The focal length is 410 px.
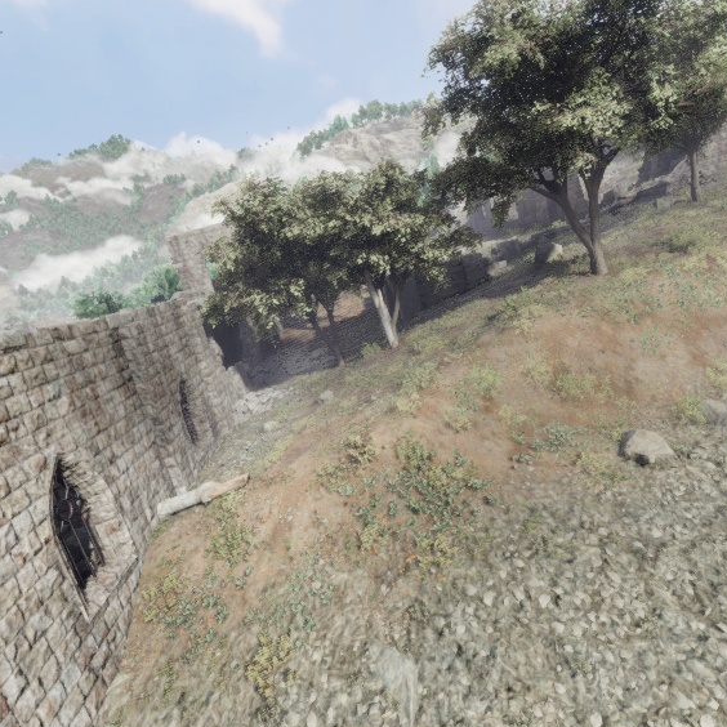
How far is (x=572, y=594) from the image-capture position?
8355mm

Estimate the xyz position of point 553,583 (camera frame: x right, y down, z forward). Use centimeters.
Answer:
(391, 451, 861)

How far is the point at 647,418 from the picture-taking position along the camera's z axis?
12.4 meters

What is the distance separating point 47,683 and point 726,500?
14342 millimetres

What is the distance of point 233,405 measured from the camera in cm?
2190

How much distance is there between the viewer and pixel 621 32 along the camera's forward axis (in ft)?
43.9

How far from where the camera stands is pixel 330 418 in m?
14.8

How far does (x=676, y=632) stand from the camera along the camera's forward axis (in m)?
7.52

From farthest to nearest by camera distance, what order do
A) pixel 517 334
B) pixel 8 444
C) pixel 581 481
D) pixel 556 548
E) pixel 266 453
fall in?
1. pixel 517 334
2. pixel 266 453
3. pixel 581 481
4. pixel 556 548
5. pixel 8 444

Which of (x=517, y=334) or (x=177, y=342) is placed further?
(x=177, y=342)

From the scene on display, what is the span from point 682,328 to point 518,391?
6462mm

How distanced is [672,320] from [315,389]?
1448 cm

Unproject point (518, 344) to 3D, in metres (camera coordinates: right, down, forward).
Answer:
(5.56, -0.69, 14.65)

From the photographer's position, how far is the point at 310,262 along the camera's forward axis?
18811 mm

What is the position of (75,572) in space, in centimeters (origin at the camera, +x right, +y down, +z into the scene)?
(-688, 498, 1016)

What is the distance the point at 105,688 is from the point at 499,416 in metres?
11.6

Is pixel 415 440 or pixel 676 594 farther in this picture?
pixel 415 440

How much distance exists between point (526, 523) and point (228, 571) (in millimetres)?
7187

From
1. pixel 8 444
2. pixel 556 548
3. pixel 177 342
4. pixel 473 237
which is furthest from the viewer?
pixel 473 237

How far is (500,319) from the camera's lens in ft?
56.7

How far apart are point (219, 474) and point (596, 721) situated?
11.2m

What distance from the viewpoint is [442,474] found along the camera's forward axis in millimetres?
11084
